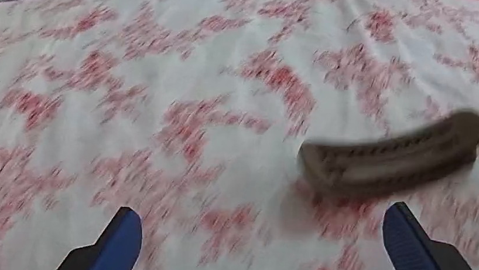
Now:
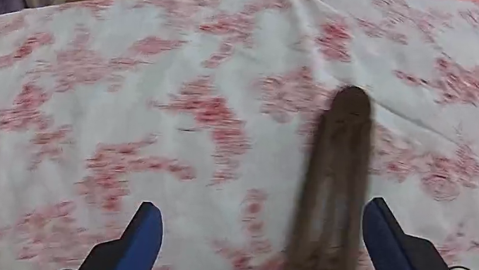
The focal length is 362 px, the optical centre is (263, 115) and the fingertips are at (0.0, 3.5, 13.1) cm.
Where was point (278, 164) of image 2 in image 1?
[342, 122]
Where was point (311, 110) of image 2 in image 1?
[366, 80]
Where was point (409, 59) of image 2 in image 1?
[445, 45]
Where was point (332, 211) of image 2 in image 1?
[390, 163]
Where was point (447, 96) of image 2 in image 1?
out of view
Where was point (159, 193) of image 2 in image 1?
[237, 143]
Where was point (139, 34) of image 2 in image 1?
[203, 14]
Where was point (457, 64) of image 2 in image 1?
out of view
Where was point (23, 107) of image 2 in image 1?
[91, 70]
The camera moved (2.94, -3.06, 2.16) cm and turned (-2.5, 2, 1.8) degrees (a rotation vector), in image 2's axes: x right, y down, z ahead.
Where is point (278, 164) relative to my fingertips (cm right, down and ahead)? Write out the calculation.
In image 1: (342, 122)
Lens distortion: small
Without the rotation = (342, 122) rotated by (2.5, -2, -1.8) degrees = (329, 104)
Shift in y = 104 - 164 = -60 px
Pixels from centre = 104 - 115 = -11 px
Depth = (focal length * move down - pixels from centre * move ahead) / shift = (362 * (-3.06) - (-11) * 2.16) / (-60) = (-1107.72 - (-23.76)) / (-60) = -1083.96 / (-60) = 18.1 cm
Right of the camera = (x - centre x) * depth / focal length = (278 - 263) * 18.1 / 362 = 0.8 cm
Down from the camera = (y - centre y) * depth / focal length = (164 - 115) * 18.1 / 362 = 2.5 cm
Offset = (right, down, depth) - fingertips = (0.8, 2.5, 18.1) - (0.0, 3.5, 13.1) = (0.8, -1.0, 5.0) cm
Is that point where the fingertips would close? no
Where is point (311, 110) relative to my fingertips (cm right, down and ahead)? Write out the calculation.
In image 1: (366, 80)
Lens distortion: small
Without the rotation = (366, 80) rotated by (2.5, -2, -1.8) degrees = (352, 61)
Shift in y = 61 - 110 = -49 px
Pixels from centre = 61 - 115 = -54 px
Depth = (focal length * move down - pixels from centre * move ahead) / shift = (362 * (-3.06) - (-54) * 2.16) / (-49) = (-1107.72 - (-116.64)) / (-49) = -991.08 / (-49) = 20.2 cm
Right of the camera = (x - centre x) * depth / focal length = (311 - 263) * 20.2 / 362 = 2.7 cm
Down from the camera = (y - centre y) * depth / focal length = (110 - 115) * 20.2 / 362 = -0.3 cm
Offset = (right, down, depth) - fingertips = (2.7, -0.3, 20.2) - (0.0, 3.5, 13.1) = (2.7, -3.8, 7.1) cm
Is that point where the fingertips would close? no
